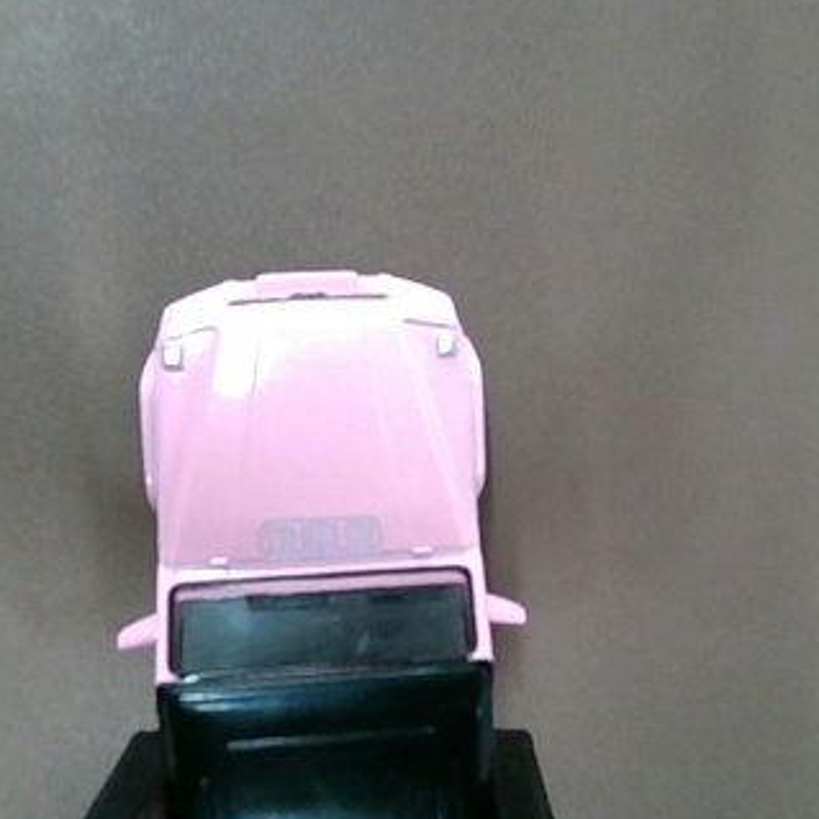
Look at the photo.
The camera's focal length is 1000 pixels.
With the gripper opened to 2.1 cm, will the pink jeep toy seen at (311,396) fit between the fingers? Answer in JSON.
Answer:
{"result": false}
